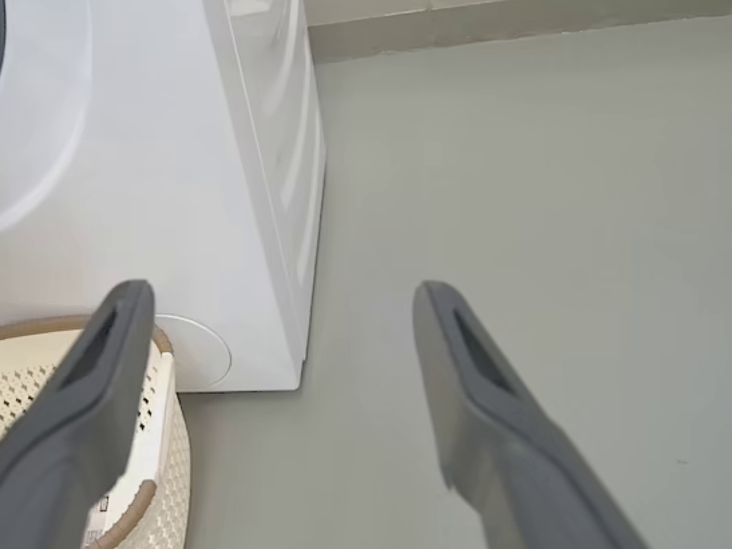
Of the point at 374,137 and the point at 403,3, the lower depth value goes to the point at 374,137.
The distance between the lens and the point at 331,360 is 67.7 cm.
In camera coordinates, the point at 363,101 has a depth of 109.6 cm.
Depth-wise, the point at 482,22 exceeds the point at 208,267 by 67.0 cm.
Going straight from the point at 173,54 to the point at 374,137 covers 62.8 cm.
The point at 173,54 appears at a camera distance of 39.2 cm.
